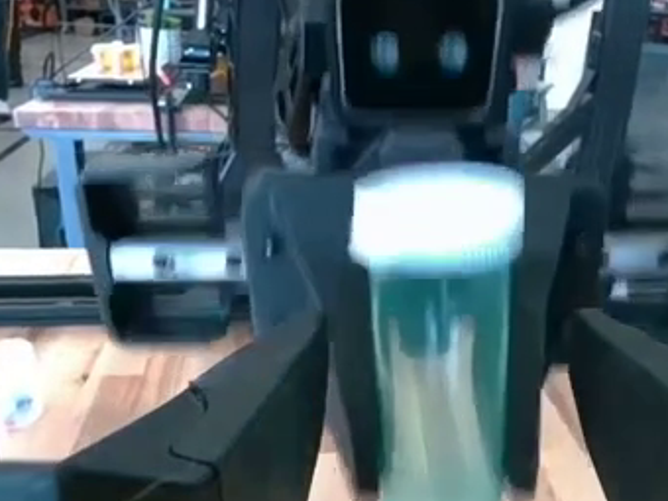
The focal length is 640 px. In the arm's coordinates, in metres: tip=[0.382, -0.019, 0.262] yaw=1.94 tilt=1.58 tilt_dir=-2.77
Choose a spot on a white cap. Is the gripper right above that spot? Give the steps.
White cap: at (441, 213)
Going straight down, the gripper lands at: (461, 339)
Offset right in the image ≈ -0.005 m
Offset up in the image ≈ 0.005 m
Image right, in the arm's axes = (cos(yaw), sin(yaw)) = (cos(1.94), sin(1.94)) = (-0.361, 0.933)
Image up, in the arm's axes = (-sin(yaw), cos(yaw)) = (-0.933, -0.361)
Move = offset right · image right + offset up · image up = -0.005 · (-0.361, 0.933) + 0.005 · (-0.933, -0.361) = (-0.003, -0.006) m
Goal = tip + move = (0.382, -0.019) + (-0.003, -0.006) = (0.379, -0.025) m
Length of the move = √((-0.003)² + (-0.006)²) = 0.007 m
Lined up (within 0.02 m)? 0.007 < 0.02, so yes
